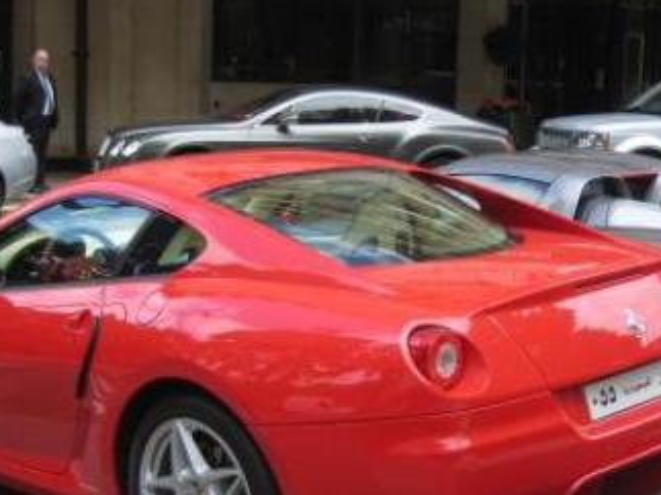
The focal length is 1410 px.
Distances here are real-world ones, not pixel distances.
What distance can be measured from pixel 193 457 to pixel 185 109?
58.5 ft

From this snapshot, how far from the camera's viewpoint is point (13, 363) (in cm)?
507

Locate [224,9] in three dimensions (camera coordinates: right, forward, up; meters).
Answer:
(-1.65, 22.18, 3.69)

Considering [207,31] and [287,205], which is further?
[207,31]

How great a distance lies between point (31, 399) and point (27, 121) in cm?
1303

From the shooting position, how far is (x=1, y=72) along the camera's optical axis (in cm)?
2096

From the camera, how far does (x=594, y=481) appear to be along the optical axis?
4.12 metres

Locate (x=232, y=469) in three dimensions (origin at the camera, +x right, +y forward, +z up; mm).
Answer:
(-297, 4263, -672)

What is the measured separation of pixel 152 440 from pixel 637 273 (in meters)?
1.68

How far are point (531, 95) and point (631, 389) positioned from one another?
2148cm

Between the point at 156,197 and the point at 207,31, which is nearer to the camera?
the point at 156,197

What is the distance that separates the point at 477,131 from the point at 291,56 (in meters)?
7.11

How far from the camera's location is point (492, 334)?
403cm

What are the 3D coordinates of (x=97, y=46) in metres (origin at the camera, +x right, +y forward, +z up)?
(-3.46, 21.28, 2.99)

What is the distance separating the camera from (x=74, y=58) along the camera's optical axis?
21177mm

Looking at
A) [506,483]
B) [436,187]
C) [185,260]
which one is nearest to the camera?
[506,483]

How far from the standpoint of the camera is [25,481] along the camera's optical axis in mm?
5100

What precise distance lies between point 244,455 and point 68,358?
3.09 ft

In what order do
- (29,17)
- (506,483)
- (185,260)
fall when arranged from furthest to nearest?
(29,17)
(185,260)
(506,483)

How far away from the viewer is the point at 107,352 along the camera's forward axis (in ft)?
15.3

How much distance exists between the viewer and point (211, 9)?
22.0m

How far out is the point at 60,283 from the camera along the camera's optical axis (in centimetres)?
509

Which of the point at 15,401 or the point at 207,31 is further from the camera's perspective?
the point at 207,31
